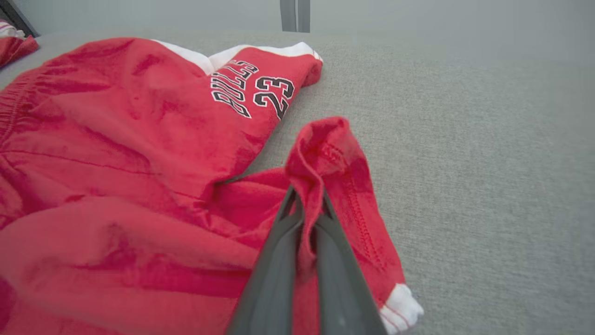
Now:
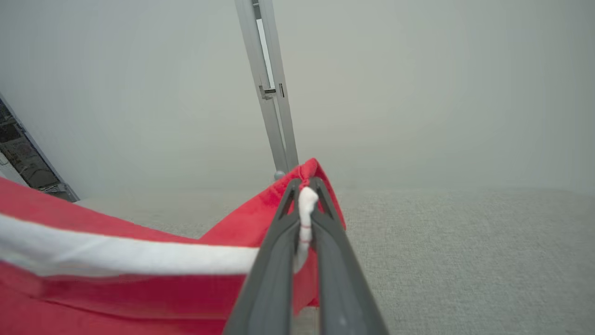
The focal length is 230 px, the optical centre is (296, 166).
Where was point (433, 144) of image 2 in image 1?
[468, 16]
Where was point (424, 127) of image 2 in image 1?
out of view
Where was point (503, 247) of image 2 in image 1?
[537, 85]
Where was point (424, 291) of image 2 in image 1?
[452, 104]
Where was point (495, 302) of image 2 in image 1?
[523, 119]
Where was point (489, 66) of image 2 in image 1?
out of view
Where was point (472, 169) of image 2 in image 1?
[499, 56]
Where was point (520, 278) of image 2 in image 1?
[550, 107]
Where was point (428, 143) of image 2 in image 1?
[464, 14]
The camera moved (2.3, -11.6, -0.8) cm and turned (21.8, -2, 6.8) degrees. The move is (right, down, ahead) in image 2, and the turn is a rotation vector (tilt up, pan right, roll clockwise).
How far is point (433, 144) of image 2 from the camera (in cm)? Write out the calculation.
In image 1: (468, 16)
Lens distortion: too large to triangulate
Depth by eye ≈ 59.0 cm
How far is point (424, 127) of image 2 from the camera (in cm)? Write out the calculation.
In image 1: out of view, so can't triangulate
Depth by eye ≈ 57.3 cm
